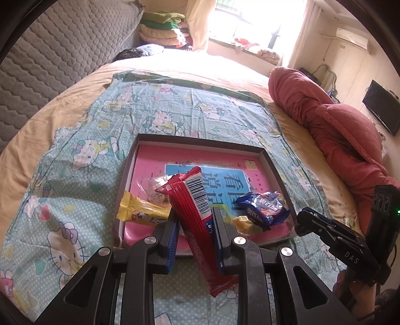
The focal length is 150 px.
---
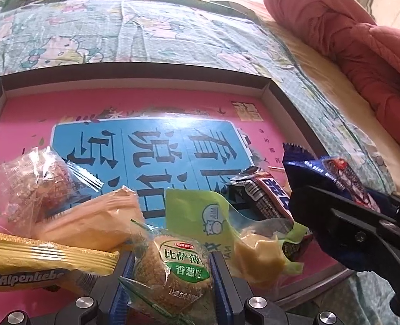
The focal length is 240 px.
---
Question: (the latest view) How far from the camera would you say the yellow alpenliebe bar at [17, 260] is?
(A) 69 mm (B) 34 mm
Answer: (A)

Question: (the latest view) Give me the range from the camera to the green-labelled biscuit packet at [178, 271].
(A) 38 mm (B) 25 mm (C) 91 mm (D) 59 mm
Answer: (C)

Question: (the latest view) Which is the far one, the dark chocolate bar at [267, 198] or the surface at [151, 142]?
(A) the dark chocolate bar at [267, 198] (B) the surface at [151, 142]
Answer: (B)

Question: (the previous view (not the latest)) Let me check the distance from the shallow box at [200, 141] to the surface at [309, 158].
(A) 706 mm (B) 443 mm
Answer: (B)

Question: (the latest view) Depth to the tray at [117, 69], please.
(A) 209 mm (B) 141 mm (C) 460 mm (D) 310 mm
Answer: (A)

